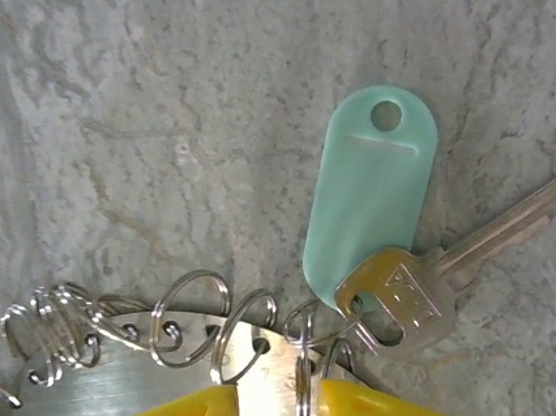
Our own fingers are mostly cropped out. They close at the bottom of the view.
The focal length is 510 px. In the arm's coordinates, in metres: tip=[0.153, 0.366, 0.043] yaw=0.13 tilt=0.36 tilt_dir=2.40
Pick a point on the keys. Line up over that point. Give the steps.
Keys: at (424, 295)
Spot straight below the gripper: (305, 346)
Error right in the picture ≈ 0.026 m
Error up in the picture ≈ 0.015 m
Picture right, in the arm's axes = (cos(yaw), sin(yaw)) = (cos(0.13), sin(0.13)) = (0.992, 0.130)
Picture up, in the arm's axes = (-sin(yaw), cos(yaw)) = (-0.130, 0.992)
Move = error right × picture right + error up × picture up = 0.026 × (0.992, 0.130) + 0.015 × (-0.130, 0.992) = (0.024, 0.018) m
New position = tip + move = (0.153, 0.366) + (0.024, 0.018) = (0.177, 0.384) m
Distance to move = √(0.024² + 0.018²) = 0.030 m
Lined up already (within 0.02 m)? 0.030 ≥ 0.02, so no
